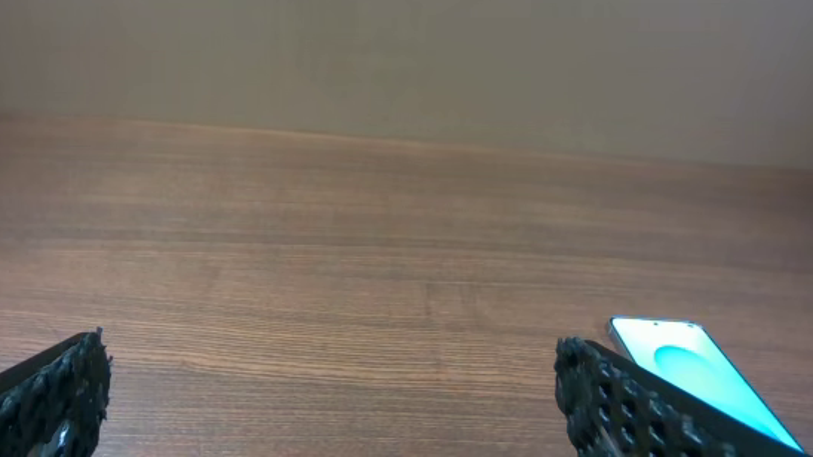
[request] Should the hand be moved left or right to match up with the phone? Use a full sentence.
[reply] Compared with the jaws, the phone is off to the right.
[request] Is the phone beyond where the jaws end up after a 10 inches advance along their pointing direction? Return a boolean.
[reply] False
